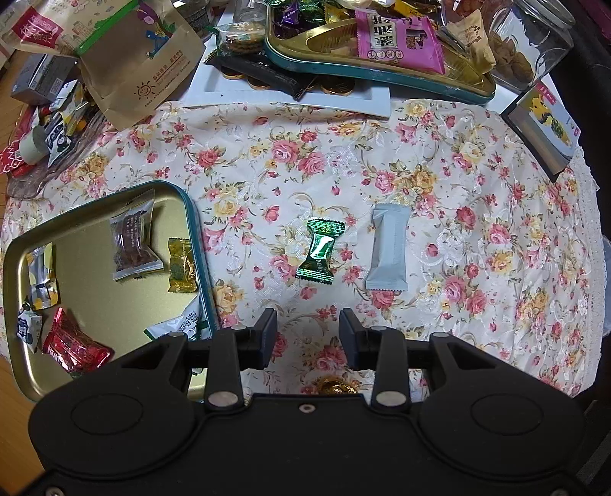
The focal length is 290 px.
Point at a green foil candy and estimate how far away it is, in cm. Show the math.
Position in the image: (315, 269)
Opposite edges: (313, 281), (327, 219)
Size in the image = √((327 − 313)² + (281 − 219)²) = 64 px
Actual size ≈ 5.8 cm
Distance = focal length × actual size / size in the image = 290 × 5.8 / 64 = 26.3 cm
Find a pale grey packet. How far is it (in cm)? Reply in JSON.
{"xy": [387, 274], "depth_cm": 24.8}
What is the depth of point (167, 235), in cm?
26.1
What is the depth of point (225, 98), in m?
0.269
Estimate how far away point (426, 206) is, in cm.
27.8
